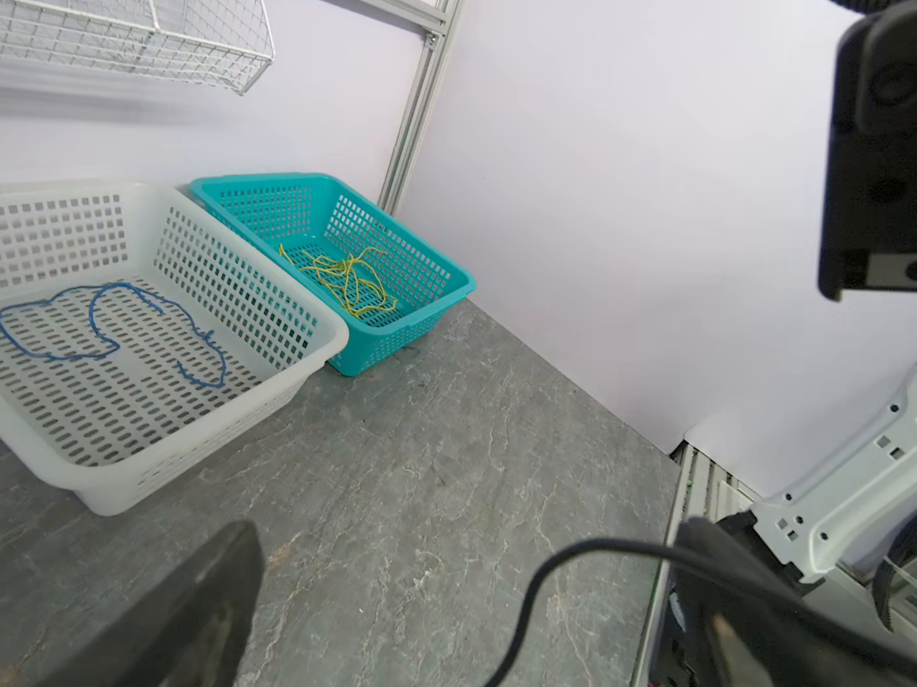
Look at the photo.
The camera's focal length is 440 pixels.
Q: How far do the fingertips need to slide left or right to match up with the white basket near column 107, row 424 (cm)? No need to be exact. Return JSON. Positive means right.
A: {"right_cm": -31}
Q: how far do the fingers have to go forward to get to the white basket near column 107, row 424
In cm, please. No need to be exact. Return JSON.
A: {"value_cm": 25}
